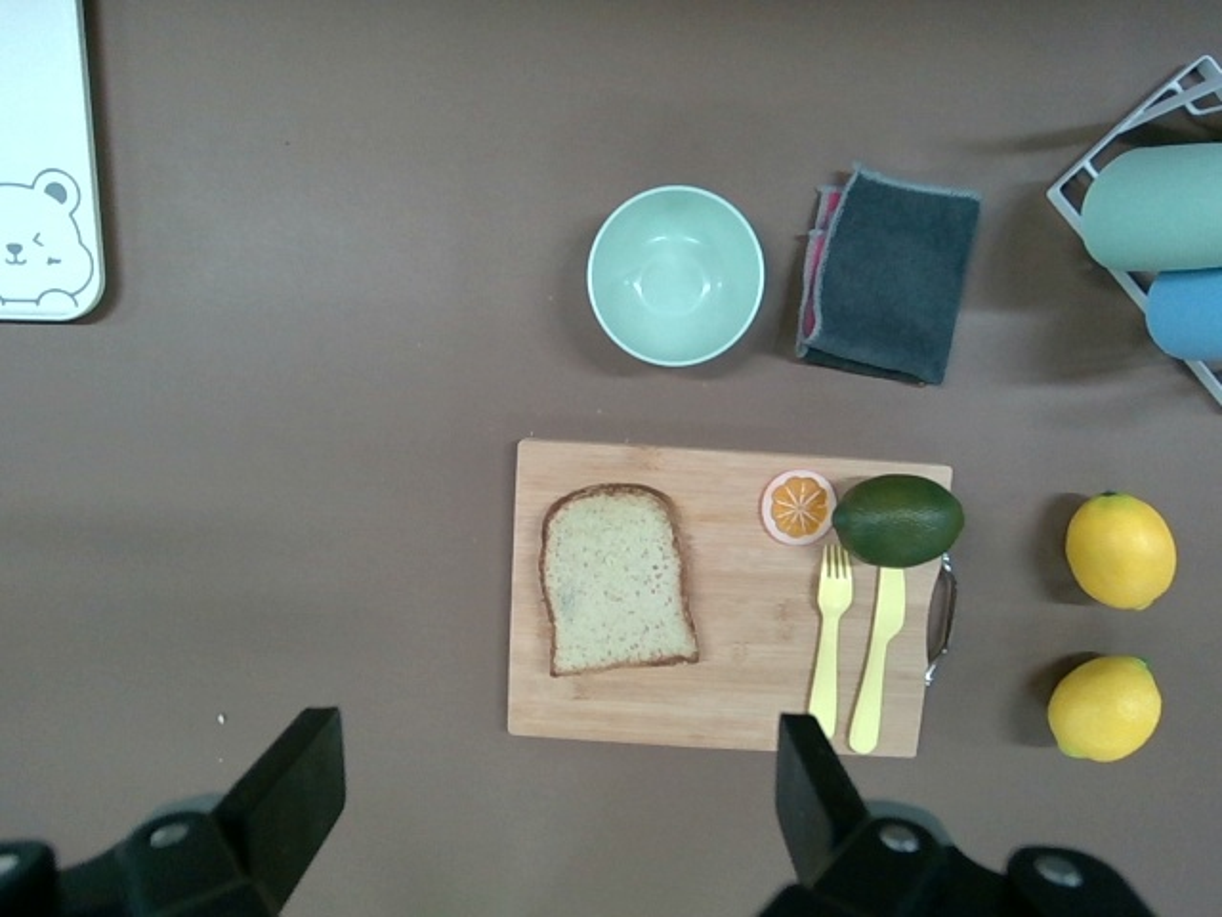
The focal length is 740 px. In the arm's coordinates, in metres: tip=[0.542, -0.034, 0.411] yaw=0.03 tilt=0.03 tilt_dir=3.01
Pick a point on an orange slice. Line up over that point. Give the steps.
Orange slice: at (799, 497)
Where the gripper would land: (610, 481)
Offset right in the image ≈ 0.142 m
Offset up in the image ≈ -0.014 m
Image right, in the arm's axes = (cos(yaw), sin(yaw)) = (cos(0.03), sin(0.03)) = (1.000, 0.030)
Image up, in the arm's axes = (-sin(yaw), cos(yaw)) = (-0.030, 1.000)
Move = offset right × image right + offset up × image up = 0.142 × (1.000, 0.030) + (-0.014) × (-0.030, 1.000) = (0.142, -0.010) m
New position = tip + move = (0.542, -0.034) + (0.142, -0.010) = (0.684, -0.044) m
Distance to move = √(0.142² + (-0.010)²) = 0.142 m
Lined up already (within 0.02 m)? 0.142 ≥ 0.02, so no
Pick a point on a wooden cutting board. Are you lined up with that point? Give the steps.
Wooden cutting board: at (753, 583)
Where the gripper would land: (610, 481)
Offset right in the image ≈ 0.109 m
Offset up in the image ≈ -0.082 m
Image right, in the arm's axes = (cos(yaw), sin(yaw)) = (cos(0.03), sin(0.03)) = (1.000, 0.030)
Image up, in the arm's axes = (-sin(yaw), cos(yaw)) = (-0.030, 1.000)
Move = offset right × image right + offset up × image up = 0.109 × (1.000, 0.030) + (-0.082) × (-0.030, 1.000) = (0.111, -0.079) m
New position = tip + move = (0.542, -0.034) + (0.111, -0.079) = (0.653, -0.113) m
Distance to move = √(0.111² + (-0.079)²) = 0.136 m
Lined up (within 0.02 m)? 0.136 ≥ 0.02, so no
